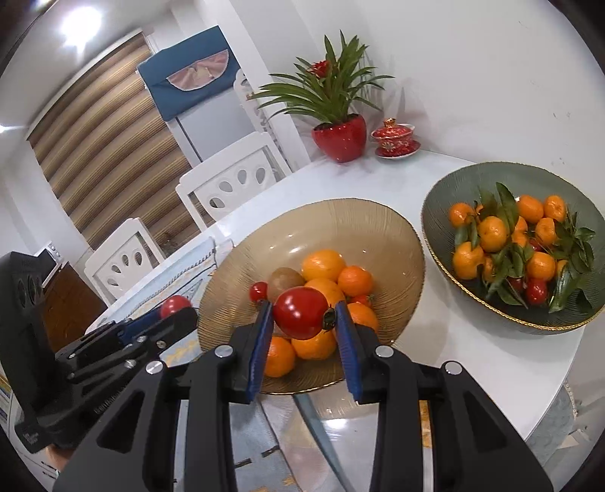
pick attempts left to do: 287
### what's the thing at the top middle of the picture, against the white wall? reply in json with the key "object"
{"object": "potted plant"}

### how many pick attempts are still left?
there are 287 pick attempts left.

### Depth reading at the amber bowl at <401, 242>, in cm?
~24.6 centimeters.

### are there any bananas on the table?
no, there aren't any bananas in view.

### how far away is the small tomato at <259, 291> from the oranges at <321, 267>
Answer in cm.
~9.2 centimeters.

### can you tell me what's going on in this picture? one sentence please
a black gripper with blue tips is holding a red tomato over a bowl of fruit on a white dining table, with another bowl, a plant and some chairs around it.

